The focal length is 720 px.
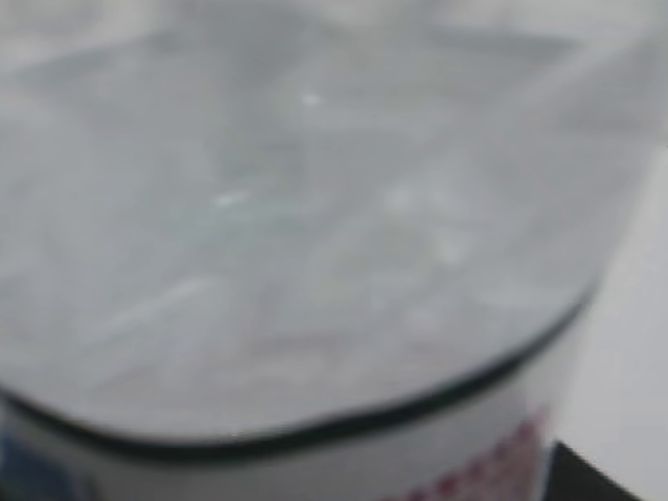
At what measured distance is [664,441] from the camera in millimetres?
270

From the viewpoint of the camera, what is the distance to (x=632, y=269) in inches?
13.71

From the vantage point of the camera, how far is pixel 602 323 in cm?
31.6

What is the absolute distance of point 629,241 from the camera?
1.199 feet

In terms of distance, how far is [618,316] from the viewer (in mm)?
321

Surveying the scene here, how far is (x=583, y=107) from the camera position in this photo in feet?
1.287

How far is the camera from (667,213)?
0.388 meters
